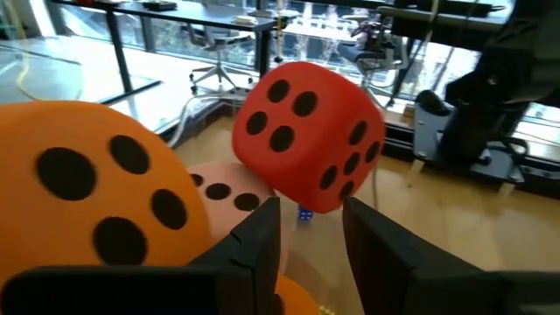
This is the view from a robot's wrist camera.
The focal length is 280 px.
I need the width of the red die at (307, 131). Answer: approximately 10 cm
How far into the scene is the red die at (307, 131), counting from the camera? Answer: approximately 17 cm
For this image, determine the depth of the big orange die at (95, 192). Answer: approximately 9 cm
